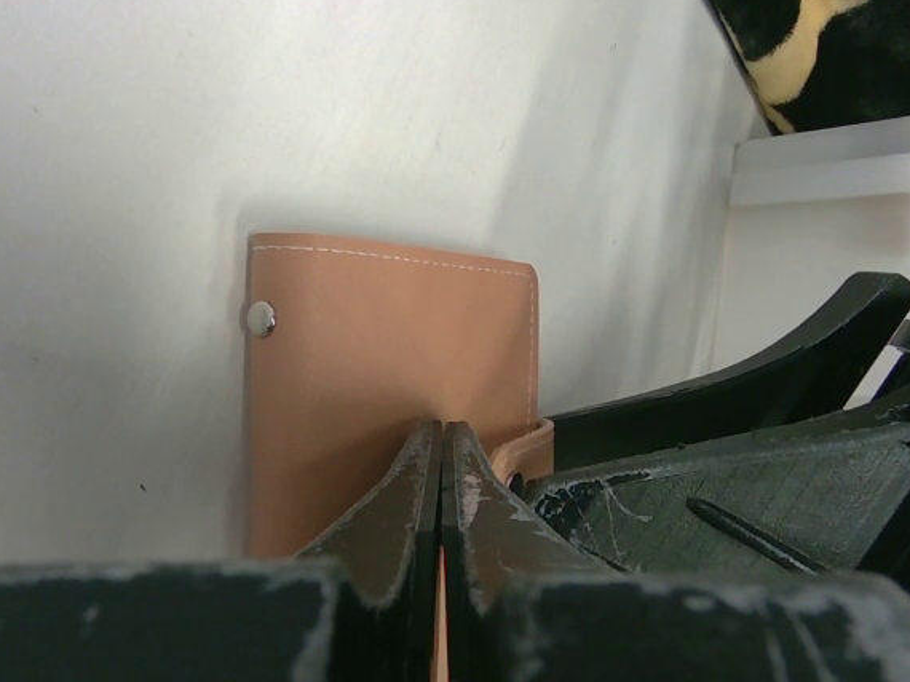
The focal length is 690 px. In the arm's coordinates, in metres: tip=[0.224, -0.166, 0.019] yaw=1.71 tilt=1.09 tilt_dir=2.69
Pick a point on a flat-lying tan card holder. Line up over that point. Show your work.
Flat-lying tan card holder: at (396, 337)
Where the gripper would land: (386, 429)
Offset right in the image: about -0.009 m
Offset up in the image: about 0.022 m
Image right, in the arm's axes = (cos(yaw), sin(yaw)) = (cos(1.71), sin(1.71)) = (-0.139, 0.990)
Image up, in the arm's axes = (-sin(yaw), cos(yaw)) = (-0.990, -0.139)
Move = offset right * image right + offset up * image up = -0.009 * (-0.139, 0.990) + 0.022 * (-0.990, -0.139) = (-0.021, -0.012) m
Goal = tip + move = (0.224, -0.166) + (-0.021, -0.012) = (0.203, -0.178) m
Distance to move = sqrt((-0.021)^2 + (-0.012)^2) = 0.024 m
Lined up before the move (within 0.02 m)? 0.024 >= 0.02, so no
